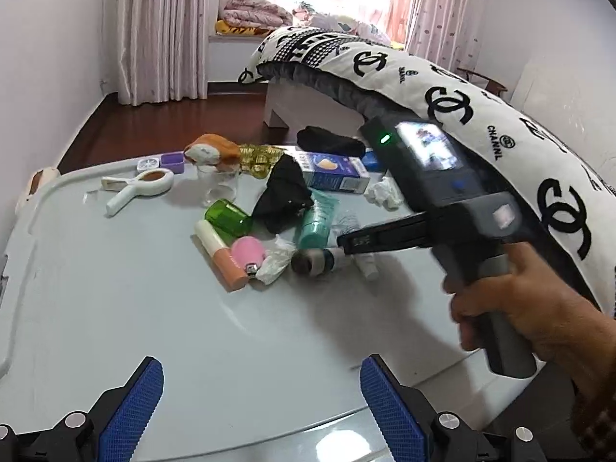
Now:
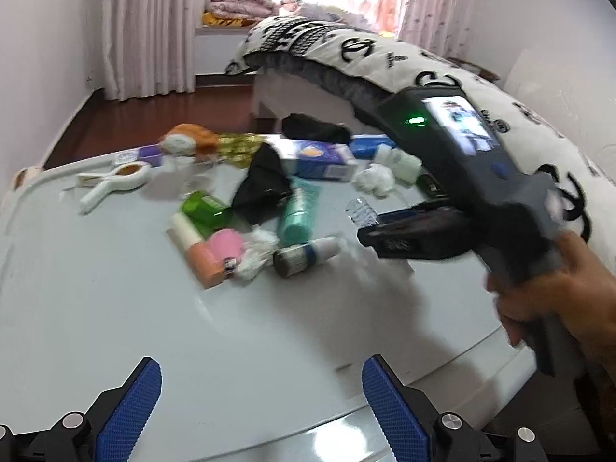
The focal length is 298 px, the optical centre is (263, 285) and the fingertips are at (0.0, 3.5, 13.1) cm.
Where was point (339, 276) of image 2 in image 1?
[354, 282]
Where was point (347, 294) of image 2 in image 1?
[362, 299]
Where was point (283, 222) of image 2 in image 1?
[301, 231]
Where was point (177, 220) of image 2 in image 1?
[201, 226]
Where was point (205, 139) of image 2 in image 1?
[229, 150]
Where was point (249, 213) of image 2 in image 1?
[270, 222]
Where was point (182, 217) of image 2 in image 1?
[206, 224]
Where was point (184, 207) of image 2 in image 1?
[207, 214]
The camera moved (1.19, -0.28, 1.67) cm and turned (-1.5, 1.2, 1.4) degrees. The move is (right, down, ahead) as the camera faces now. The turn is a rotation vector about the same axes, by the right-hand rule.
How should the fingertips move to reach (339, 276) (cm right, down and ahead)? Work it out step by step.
Match in image 1: (354, 282)
Lens distortion: small
Without the rotation = (354, 282) rotated by (1.5, -1.2, -1.4) degrees = (347, 272)
Parallax in x = 347 - 339 = 8 px, too small to triangulate
Depth by eye ~ 26.1 cm
Right of the camera = (x - centre x) * depth / focal length = (339 - 263) * 26.1 / 298 = 6.7 cm
Down from the camera = (y - centre y) * depth / focal length = (276 - 285) * 26.1 / 298 = -0.8 cm
Offset = (right, down, depth) - fingertips = (6.7, -0.8, 26.1) - (0.0, 3.5, 13.1) = (6.7, -4.3, 13.0) cm
Between the fingers? no
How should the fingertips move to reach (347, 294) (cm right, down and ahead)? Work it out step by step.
Match in image 1: (362, 299)
Lens distortion: small
Without the rotation = (362, 299) rotated by (1.5, -1.2, -1.4) degrees = (355, 289)
Parallax in x = 355 - 347 = 8 px, too small to triangulate
Depth by eye ~ 24.8 cm
Right of the camera ~ 7.2 cm
Down from the camera ~ 0.8 cm
Offset = (right, down, depth) - fingertips = (7.2, 0.8, 24.8) - (0.0, 3.5, 13.1) = (7.2, -2.7, 11.7) cm
Between the fingers? no
